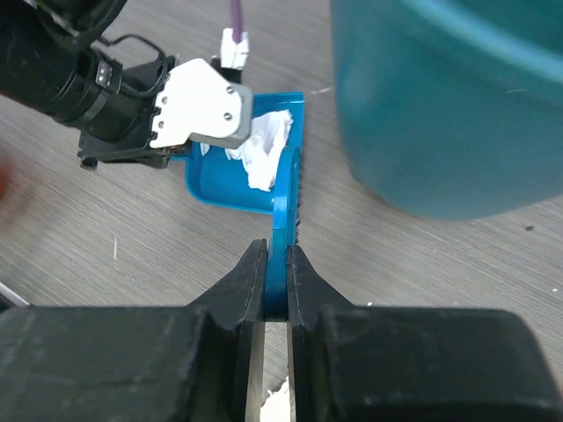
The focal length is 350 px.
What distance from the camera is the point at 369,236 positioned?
0.35m

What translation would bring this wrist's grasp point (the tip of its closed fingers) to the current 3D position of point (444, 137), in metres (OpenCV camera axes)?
(0.075, -0.051, 0.003)

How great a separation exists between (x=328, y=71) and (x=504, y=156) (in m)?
0.29

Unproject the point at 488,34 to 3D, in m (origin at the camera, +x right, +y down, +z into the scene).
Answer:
(0.054, -0.046, 0.089)

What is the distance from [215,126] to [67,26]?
9.9cm

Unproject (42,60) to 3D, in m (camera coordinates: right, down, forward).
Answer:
(-0.138, -0.086, 0.196)

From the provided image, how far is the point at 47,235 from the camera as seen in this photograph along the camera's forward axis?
0.39 meters

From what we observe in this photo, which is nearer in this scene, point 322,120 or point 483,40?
point 483,40

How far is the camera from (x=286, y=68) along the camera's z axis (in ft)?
1.33

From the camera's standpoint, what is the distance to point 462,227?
341mm

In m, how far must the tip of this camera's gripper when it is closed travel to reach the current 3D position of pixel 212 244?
0.23

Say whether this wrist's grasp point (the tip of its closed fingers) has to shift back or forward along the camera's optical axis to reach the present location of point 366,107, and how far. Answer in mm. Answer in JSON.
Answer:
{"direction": "forward", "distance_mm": 39}

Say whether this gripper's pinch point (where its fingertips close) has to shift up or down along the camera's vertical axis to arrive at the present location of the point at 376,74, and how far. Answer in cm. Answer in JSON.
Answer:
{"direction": "up", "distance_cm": 7.9}

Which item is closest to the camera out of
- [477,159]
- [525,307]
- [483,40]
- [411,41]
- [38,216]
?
[483,40]

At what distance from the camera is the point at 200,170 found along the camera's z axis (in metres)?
0.36

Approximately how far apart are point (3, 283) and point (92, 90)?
300 millimetres

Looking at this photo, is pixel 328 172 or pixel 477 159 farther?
pixel 328 172

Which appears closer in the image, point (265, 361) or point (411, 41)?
point (411, 41)

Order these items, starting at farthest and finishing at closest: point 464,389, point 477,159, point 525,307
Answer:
point 525,307 → point 477,159 → point 464,389

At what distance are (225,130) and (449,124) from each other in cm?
14.0

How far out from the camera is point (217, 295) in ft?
0.29

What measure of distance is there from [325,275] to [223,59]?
221 millimetres

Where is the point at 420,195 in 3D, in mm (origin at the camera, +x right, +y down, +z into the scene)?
(100, -11, 251)

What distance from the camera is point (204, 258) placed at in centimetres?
36.6

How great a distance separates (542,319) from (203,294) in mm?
355

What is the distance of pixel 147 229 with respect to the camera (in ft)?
1.25

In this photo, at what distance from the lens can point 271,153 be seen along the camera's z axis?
1.113 feet
